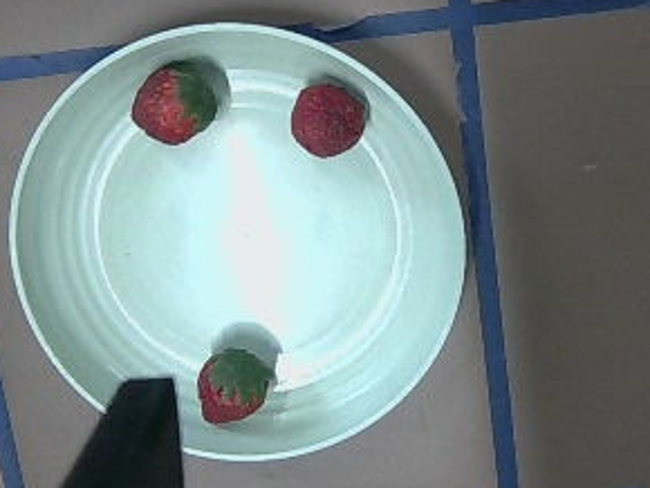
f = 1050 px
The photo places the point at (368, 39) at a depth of 0.45 m.
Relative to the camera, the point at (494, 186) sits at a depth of 0.46 m.
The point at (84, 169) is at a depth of 0.47 m.
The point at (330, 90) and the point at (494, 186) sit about 0.09 m from each other.
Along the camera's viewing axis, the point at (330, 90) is 0.44 m out.
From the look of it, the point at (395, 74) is 0.45 m from the camera.
